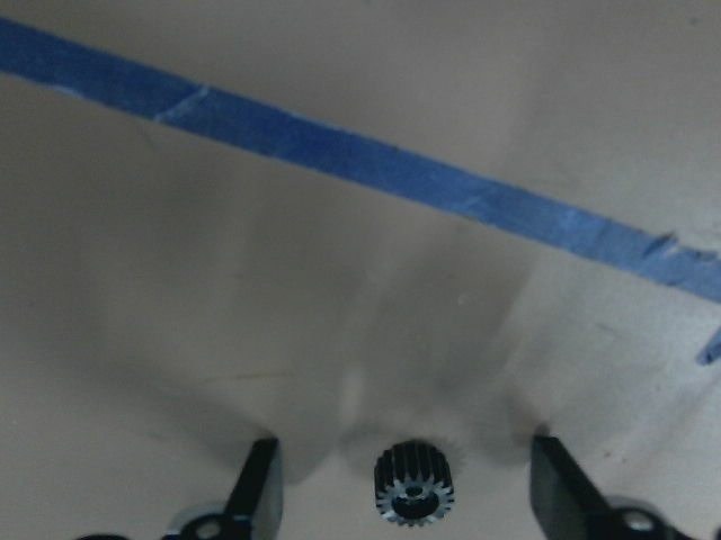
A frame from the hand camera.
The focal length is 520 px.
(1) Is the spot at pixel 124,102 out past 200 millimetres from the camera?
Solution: no
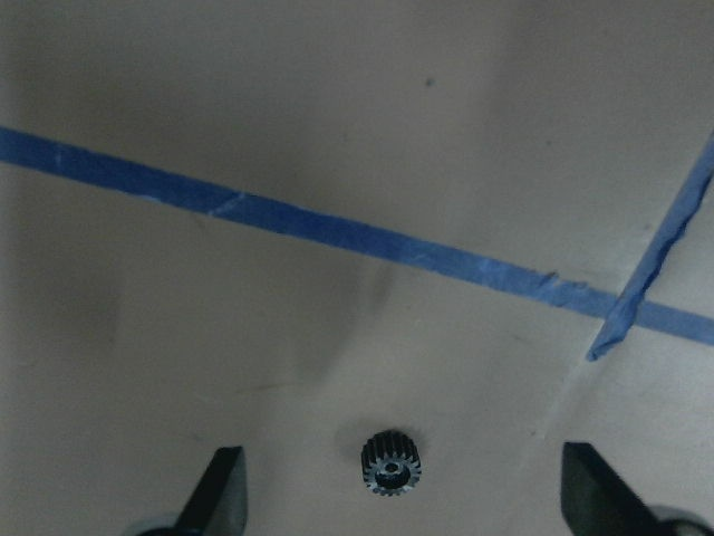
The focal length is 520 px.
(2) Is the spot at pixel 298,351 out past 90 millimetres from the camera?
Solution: yes
